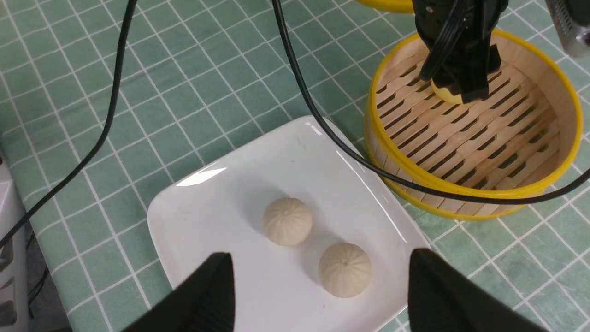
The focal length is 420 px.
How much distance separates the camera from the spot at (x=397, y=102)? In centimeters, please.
Roughly 50.5 cm from the viewpoint.
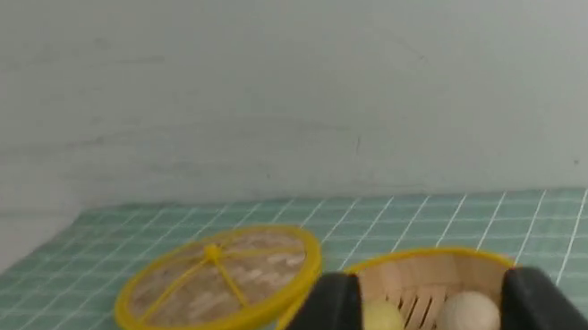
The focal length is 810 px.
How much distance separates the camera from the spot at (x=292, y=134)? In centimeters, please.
Roughly 106.7 cm from the viewpoint.
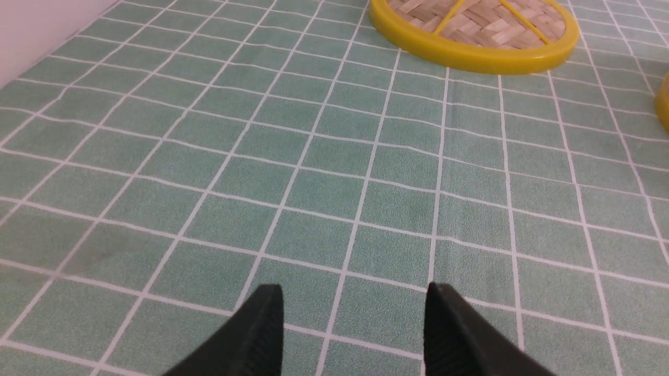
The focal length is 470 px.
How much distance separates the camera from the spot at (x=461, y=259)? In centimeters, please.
Roughly 28.8 cm from the viewpoint.
